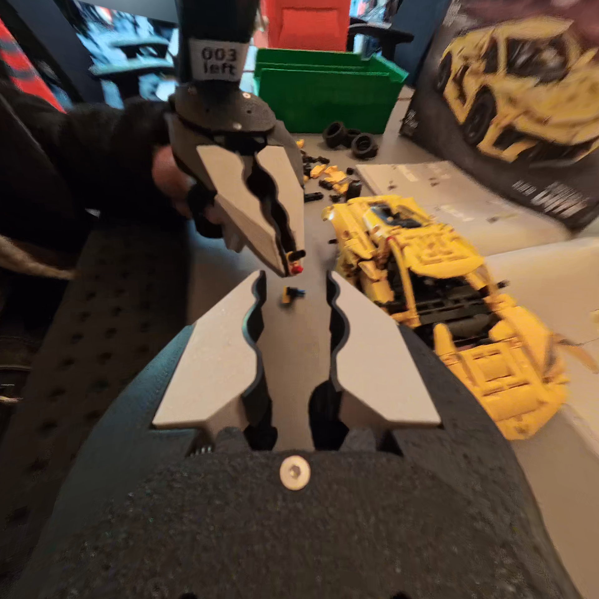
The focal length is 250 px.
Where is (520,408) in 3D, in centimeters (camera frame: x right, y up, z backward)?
(14.8, -7.3, -16.9)

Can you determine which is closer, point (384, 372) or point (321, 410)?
point (384, 372)

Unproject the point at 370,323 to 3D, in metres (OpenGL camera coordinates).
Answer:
(0.026, -0.009, -0.094)

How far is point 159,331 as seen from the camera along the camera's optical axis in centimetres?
20.3

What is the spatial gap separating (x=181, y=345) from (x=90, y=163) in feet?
0.938

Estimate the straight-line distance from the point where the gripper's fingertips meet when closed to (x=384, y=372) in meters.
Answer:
0.090

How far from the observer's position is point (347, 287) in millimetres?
115

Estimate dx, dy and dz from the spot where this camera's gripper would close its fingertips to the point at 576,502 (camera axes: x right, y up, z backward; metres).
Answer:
(0.185, -0.150, -0.015)

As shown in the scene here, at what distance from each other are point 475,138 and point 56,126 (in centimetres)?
58.8

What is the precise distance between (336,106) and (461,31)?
0.219 metres

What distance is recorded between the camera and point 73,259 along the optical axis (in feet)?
0.919

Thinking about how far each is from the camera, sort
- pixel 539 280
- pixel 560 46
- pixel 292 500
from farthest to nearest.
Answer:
pixel 560 46, pixel 539 280, pixel 292 500

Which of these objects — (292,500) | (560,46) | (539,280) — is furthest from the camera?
(560,46)

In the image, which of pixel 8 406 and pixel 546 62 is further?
pixel 546 62

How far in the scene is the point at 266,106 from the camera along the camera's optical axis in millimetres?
201

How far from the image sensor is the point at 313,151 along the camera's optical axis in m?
0.486

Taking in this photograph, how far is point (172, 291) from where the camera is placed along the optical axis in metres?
0.233

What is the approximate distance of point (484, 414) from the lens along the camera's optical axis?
0.210ft

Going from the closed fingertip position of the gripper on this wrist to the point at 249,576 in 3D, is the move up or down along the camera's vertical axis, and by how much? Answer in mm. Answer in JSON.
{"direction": "down", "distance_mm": 57}

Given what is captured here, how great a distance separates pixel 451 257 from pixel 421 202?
0.217m

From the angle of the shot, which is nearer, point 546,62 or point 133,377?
point 133,377

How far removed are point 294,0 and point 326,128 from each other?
0.589m

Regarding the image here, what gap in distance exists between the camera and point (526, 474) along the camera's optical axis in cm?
17.6

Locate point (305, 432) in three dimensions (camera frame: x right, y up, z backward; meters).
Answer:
(0.005, -0.096, -0.181)

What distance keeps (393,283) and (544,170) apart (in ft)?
1.136

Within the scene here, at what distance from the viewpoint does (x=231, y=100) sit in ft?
0.621

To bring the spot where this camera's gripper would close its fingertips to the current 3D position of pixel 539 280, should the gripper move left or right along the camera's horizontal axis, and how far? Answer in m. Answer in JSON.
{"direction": "right", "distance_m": 0.244}
